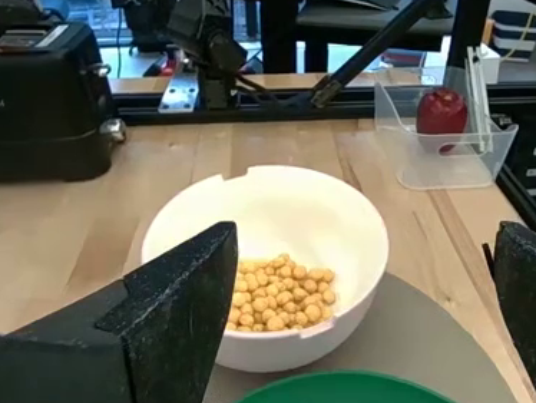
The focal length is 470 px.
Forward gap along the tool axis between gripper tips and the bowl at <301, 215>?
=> 28.7cm
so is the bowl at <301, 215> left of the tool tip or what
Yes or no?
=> yes
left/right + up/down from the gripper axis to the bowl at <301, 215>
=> left: 2.5cm, down: 14.0cm
